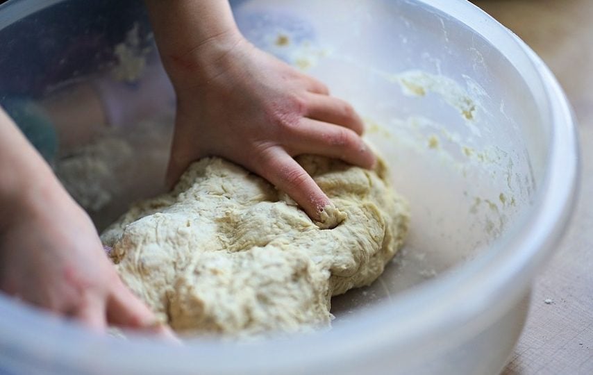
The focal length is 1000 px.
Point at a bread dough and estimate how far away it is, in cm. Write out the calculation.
Position in the image: (255, 247)
Endpoints: (116, 266), (405, 226)
Size in the image = sqrt((405 - 116)^2 + (266 - 226)^2) = 292 px
Real size ≈ 18.0 cm
Distance from the camera = focal length * real size / size in the image = 1000 * 18.0 / 292 = 61.6 cm
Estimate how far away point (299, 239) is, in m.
0.619
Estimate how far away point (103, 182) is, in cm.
78.0
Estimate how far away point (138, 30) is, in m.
0.747
